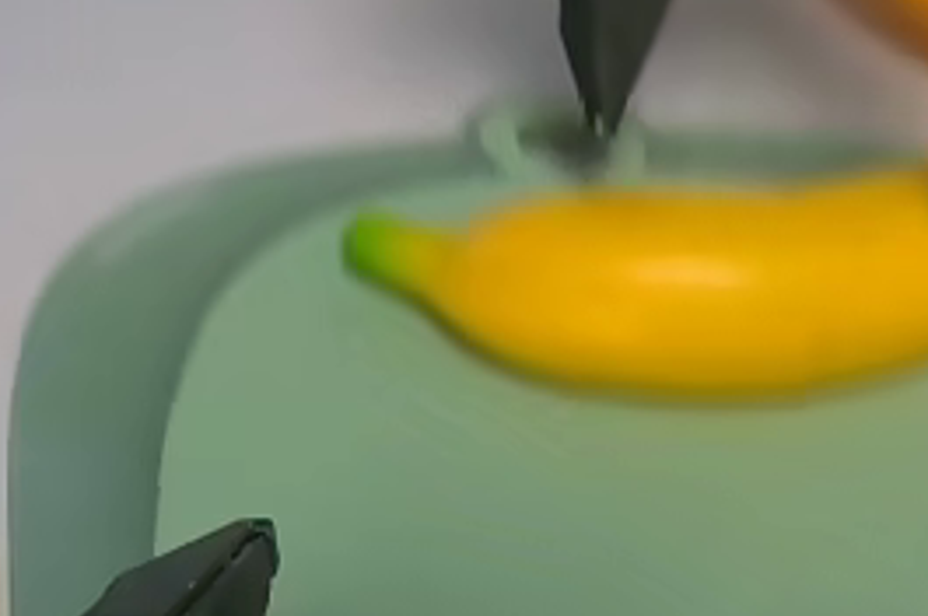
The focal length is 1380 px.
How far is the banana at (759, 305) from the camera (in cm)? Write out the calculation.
Actual size ≈ 3.7 cm
Opposite edges: (739, 189), (775, 392)
Apparent size = sqrt((775 - 739)^2 + (392 - 189)^2) = 206 px
Depth = focal length * actual size / apparent size = 1380 * 3.7 / 206 = 24.8 cm
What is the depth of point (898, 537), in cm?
22.1
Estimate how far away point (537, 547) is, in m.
0.212
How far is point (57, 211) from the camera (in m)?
0.262
